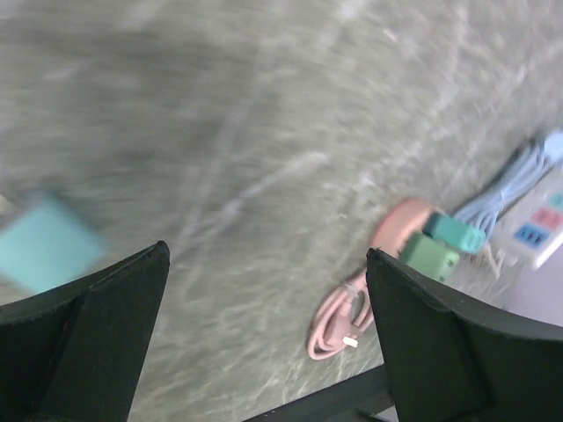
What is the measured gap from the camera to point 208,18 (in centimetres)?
19.4

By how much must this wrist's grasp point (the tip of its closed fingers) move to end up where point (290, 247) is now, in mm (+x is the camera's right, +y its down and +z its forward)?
(15, 13, 160)

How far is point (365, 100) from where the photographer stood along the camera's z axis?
0.932 ft

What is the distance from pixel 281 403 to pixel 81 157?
1.189 feet

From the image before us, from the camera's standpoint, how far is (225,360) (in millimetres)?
325

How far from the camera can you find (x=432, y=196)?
40.2 cm

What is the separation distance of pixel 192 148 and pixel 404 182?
0.763ft

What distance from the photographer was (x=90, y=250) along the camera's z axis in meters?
0.186

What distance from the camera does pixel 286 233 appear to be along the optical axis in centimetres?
29.8

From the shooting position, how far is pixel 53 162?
183mm

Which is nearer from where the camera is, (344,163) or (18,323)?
(18,323)

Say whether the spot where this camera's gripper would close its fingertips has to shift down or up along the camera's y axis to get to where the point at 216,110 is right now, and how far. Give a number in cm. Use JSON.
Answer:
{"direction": "up", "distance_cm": 8.3}

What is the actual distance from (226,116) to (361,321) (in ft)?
1.054

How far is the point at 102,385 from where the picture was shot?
3.76 inches

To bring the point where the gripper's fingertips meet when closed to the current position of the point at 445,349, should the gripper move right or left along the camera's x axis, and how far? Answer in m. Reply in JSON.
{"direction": "right", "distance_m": 0.044}

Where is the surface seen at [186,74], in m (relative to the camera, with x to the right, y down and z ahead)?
(-0.055, -0.081, 0.200)

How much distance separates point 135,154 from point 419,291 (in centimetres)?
17.5

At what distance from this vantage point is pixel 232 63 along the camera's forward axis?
0.212 m

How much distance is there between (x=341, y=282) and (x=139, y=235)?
0.743ft

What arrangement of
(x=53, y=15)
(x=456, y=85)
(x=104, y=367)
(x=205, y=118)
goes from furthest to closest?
(x=456, y=85), (x=205, y=118), (x=53, y=15), (x=104, y=367)

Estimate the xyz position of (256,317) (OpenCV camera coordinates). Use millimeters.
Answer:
(-22, 98, 323)

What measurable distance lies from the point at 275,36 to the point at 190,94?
6.8 cm

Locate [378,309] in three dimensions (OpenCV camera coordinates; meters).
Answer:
(0.037, 0.036, 0.131)

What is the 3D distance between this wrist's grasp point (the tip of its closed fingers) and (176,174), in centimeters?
10.5

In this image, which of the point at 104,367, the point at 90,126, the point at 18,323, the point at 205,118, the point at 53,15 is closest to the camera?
the point at 18,323

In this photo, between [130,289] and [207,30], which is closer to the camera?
[130,289]

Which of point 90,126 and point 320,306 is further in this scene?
point 320,306
